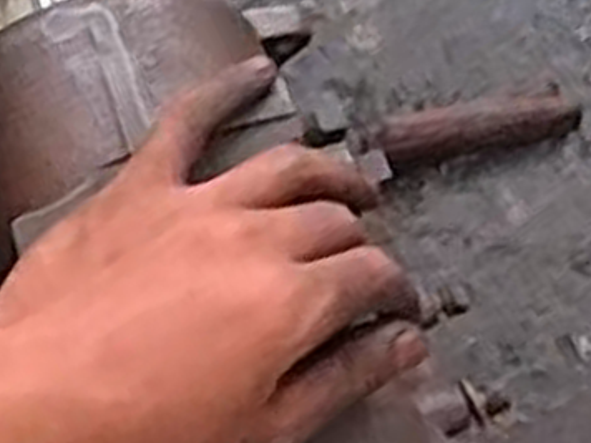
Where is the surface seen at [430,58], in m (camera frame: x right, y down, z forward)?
(0.068, -0.082, 0.673)

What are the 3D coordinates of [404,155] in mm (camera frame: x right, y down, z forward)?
(52, -32, 647)

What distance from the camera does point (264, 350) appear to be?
36.9 centimetres

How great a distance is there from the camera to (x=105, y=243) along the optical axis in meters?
0.387

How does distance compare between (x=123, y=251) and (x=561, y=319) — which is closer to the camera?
(x=123, y=251)

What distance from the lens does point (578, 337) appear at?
2.132ft

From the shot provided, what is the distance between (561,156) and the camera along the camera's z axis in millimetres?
668

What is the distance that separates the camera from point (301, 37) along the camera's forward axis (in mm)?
520

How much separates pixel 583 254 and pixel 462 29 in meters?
0.127

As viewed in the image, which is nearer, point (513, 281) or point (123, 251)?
point (123, 251)

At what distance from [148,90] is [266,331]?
4.05 inches

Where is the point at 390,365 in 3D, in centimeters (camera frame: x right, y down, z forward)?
(2.9, 4.4, 41.2)

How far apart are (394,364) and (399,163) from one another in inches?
9.71

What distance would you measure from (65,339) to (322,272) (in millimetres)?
77

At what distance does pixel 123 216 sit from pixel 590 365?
324 millimetres

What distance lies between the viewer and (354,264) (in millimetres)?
397

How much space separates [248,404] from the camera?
1.238 feet

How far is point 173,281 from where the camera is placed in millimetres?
375

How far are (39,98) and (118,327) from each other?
0.320 ft

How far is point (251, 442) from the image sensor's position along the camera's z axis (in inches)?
15.26
